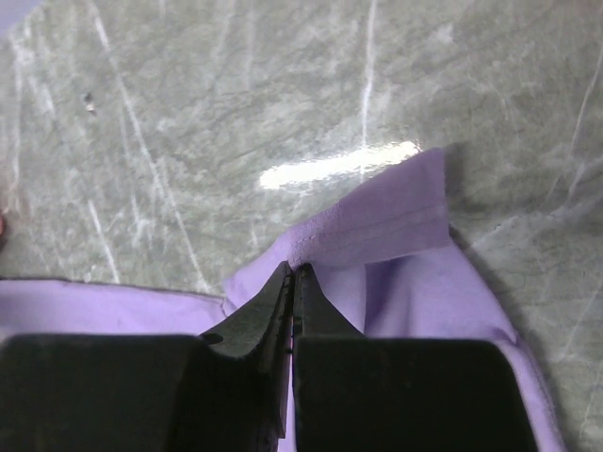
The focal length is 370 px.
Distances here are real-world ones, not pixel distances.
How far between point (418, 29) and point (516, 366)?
6.63 inches

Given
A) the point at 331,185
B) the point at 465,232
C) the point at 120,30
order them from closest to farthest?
the point at 465,232
the point at 331,185
the point at 120,30

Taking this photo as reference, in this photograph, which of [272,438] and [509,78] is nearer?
[272,438]

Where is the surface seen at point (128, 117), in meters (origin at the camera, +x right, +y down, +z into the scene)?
(-0.139, -0.083, 0.283)

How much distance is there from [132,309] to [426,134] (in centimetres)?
29.9

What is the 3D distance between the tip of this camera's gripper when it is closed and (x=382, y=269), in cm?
6.8

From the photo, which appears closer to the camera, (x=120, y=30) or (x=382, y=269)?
(x=382, y=269)

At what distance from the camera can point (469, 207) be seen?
0.179 metres

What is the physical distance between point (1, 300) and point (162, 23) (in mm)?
425

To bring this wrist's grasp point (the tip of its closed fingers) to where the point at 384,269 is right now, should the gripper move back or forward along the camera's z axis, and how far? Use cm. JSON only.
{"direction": "forward", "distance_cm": 5.1}

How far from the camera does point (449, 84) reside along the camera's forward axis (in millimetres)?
171

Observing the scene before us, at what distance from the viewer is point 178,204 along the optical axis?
0.913 ft

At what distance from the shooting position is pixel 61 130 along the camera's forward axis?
0.331 meters

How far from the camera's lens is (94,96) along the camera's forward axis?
0.298 meters

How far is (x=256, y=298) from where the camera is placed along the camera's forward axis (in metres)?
0.101

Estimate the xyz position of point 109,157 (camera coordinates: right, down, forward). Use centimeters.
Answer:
(-16.6, -5.6, 30.6)

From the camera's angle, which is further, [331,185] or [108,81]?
[108,81]

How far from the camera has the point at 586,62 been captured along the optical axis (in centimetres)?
14.6

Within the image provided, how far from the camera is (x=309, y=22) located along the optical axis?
0.197 metres

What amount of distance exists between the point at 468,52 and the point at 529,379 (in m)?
0.158

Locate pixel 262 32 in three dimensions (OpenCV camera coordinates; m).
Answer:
(-0.027, -0.111, 0.212)

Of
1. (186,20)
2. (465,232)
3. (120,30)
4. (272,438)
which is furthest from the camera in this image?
(120,30)

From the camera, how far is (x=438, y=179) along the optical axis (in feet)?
0.591

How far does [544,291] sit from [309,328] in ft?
0.471

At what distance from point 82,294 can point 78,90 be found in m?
0.201

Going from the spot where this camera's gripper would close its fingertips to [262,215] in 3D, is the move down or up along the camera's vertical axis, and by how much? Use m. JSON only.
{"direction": "up", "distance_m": 0.024}

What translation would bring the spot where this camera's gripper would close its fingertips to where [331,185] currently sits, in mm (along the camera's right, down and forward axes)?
(18, -41, 64)
